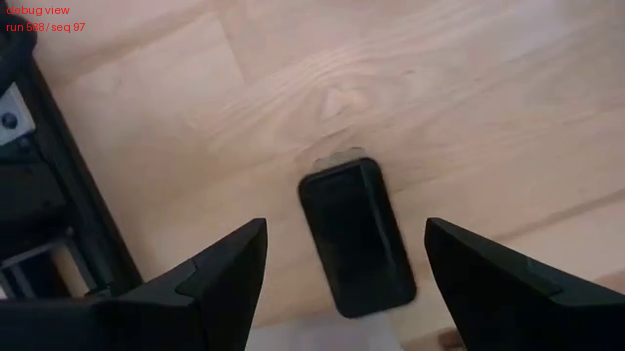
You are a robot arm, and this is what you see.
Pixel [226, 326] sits 7.2 centimetres from the camera.
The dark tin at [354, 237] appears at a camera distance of 11.3 centimetres.
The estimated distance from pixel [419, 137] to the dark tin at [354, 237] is 9.7 centimetres.
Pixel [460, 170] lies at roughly 18.6 centimetres from the camera.
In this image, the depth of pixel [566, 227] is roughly 18.5 centimetres.
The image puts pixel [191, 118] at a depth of 19.4 centimetres.
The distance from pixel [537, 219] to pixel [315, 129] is 14.2 centimetres.
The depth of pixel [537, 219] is 18.6 centimetres.
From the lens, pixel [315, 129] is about 18.9 centimetres away.
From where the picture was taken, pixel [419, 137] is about 18.5 centimetres away.
